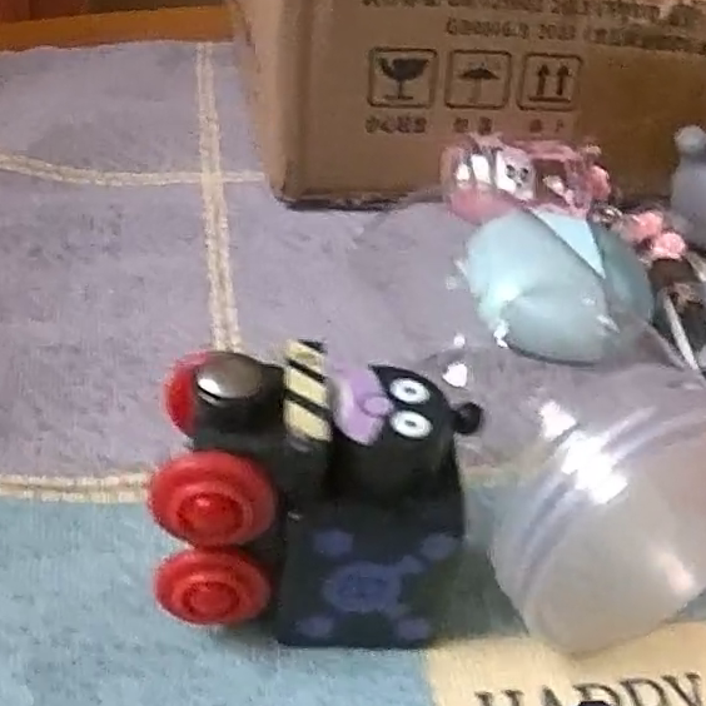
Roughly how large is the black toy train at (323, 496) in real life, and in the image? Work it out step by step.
Physical size: about 4.8 cm
Edges: (158, 470), (463, 519)
Apparent size = sqrt((463 - 158)^2 + (519 - 470)^2) = 309 px
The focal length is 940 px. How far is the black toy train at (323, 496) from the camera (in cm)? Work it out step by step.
Depth = focal length * physical size / apparent size = 940 * 4.8 / 309 = 14.6 cm
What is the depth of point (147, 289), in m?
0.249
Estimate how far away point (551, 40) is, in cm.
25.2
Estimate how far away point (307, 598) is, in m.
0.156
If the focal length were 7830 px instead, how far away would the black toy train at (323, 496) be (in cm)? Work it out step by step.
Depth = focal length * physical size / apparent size = 7830 * 4.8 / 309 = 121.6 cm
